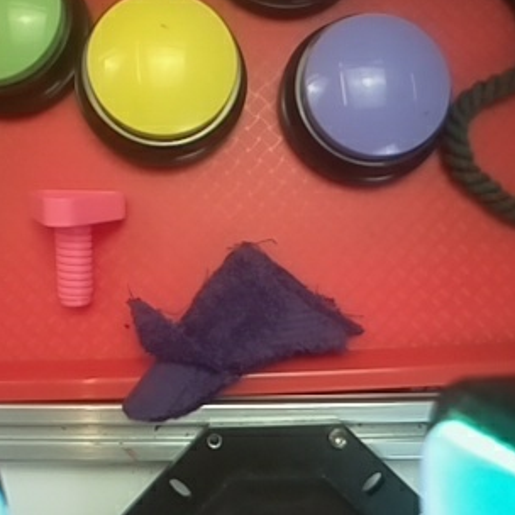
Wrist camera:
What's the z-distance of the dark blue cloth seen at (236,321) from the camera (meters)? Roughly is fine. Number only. 0.27
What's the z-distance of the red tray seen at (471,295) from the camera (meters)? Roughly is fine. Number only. 0.30
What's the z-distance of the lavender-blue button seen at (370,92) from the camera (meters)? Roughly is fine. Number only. 0.27
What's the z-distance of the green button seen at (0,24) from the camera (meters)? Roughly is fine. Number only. 0.27
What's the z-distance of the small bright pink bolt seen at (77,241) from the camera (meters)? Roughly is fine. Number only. 0.28
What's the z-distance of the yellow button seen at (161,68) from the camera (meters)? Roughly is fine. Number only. 0.26
